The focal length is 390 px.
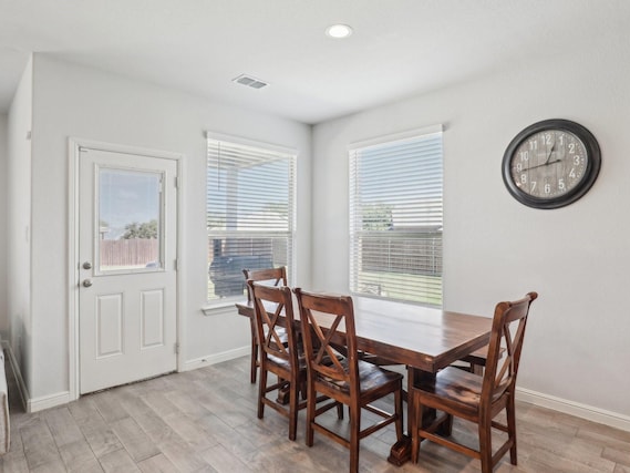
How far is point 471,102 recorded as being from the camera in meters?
3.31

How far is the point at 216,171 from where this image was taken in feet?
13.0

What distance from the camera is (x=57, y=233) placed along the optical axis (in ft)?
9.80

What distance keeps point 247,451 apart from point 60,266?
2.00m

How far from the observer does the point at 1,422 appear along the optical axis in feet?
6.86

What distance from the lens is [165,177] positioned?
3546mm

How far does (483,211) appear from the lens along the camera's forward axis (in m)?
3.25

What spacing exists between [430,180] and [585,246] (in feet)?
4.57

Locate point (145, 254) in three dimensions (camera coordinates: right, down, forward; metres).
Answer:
(-1.50, 0.16, 3.46)

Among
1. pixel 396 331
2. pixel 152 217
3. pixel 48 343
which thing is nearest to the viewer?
pixel 396 331

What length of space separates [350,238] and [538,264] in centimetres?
197

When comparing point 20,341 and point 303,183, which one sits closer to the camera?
point 20,341

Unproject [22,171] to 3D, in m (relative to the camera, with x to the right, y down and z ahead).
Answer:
(-2.42, -0.54, 3.25)

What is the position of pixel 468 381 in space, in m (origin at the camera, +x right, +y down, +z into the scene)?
(0.87, 0.82, 2.17)

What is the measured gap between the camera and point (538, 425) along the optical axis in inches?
102

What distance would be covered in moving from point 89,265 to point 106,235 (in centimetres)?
28

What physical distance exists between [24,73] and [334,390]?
134 inches

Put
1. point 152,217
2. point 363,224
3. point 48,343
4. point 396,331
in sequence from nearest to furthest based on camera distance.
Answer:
point 396,331, point 48,343, point 152,217, point 363,224

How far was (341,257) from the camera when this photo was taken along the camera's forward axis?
4447mm

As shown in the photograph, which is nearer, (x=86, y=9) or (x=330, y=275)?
(x=86, y=9)

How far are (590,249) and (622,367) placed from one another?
81cm

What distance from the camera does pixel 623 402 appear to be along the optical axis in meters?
2.55

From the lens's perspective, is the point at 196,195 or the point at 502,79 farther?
the point at 196,195
